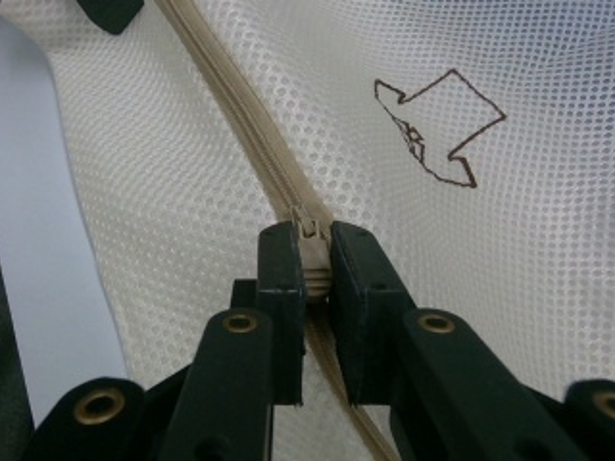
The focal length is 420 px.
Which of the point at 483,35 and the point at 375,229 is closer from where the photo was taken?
the point at 375,229

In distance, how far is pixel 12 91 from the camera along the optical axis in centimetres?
17.8

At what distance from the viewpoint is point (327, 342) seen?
9.3cm

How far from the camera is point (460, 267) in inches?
6.12

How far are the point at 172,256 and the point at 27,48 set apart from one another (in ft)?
0.524

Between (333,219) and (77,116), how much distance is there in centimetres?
13.2

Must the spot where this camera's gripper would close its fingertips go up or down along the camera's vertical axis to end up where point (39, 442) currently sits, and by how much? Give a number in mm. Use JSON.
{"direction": "down", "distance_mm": 20}

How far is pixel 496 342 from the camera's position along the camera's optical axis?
147mm

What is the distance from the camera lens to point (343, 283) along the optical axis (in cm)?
8.3

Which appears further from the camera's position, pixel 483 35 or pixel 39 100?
pixel 483 35

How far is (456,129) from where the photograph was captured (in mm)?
200

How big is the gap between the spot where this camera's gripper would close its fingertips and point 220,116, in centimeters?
6.0

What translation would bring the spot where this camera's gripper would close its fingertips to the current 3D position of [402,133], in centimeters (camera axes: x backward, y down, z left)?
(-8.0, -5.0, -4.2)

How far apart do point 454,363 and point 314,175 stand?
0.200 feet

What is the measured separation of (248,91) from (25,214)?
97 mm

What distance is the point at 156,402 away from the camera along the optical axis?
0.189ft

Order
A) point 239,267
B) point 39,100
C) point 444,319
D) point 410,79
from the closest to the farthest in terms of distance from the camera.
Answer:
point 444,319
point 239,267
point 39,100
point 410,79

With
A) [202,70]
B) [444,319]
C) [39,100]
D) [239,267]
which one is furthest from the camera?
[39,100]

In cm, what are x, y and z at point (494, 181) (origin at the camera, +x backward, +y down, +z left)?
(-19.1, -2.2, -8.3)

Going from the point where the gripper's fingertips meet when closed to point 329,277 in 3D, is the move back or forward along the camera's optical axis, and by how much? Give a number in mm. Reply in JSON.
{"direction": "back", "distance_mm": 21}

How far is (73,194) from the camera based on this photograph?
155mm

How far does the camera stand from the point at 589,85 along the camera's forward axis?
20.4 centimetres

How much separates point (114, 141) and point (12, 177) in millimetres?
43

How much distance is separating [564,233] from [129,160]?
6.88 inches

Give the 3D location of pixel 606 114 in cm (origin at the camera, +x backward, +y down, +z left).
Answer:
(-19.7, -5.2, -13.4)

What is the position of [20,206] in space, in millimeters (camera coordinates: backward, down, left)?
(-149, -9, 109)

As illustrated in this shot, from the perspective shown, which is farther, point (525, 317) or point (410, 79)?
point (410, 79)
